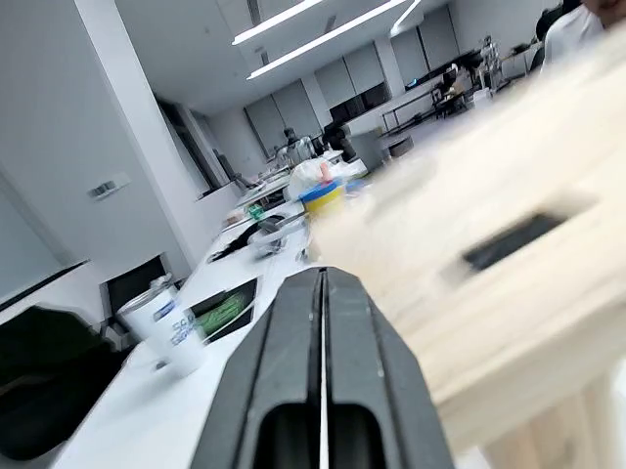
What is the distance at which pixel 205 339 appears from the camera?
26.41 inches

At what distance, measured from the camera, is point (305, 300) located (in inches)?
3.00

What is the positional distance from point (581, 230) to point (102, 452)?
25.99 inches

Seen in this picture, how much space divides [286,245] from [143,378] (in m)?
0.558

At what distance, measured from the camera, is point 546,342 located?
0.313ft

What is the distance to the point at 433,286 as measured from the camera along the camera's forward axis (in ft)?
0.403

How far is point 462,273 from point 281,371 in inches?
3.59

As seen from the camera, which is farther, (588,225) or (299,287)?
(588,225)

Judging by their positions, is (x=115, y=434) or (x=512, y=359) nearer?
(x=512, y=359)

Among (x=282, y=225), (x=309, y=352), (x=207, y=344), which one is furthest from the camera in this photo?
(x=282, y=225)

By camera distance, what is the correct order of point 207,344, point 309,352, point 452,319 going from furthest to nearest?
point 207,344
point 452,319
point 309,352

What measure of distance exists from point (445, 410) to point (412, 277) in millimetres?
55

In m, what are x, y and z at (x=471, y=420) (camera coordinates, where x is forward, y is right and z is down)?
(0.097, 0.049, 0.053)

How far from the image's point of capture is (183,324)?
56.8 cm

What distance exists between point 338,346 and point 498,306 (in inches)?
2.88

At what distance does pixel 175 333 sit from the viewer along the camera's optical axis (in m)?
0.555

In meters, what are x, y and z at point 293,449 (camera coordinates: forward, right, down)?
(0.052, -0.004, 0.034)

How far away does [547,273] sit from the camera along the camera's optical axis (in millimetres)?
108

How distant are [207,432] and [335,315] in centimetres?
3.4

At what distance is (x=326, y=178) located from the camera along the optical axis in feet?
1.802

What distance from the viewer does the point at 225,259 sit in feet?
4.151

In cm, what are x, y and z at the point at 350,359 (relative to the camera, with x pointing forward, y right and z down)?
(6.0, 0.6, 2.1)

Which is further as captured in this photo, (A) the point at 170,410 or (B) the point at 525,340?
(A) the point at 170,410
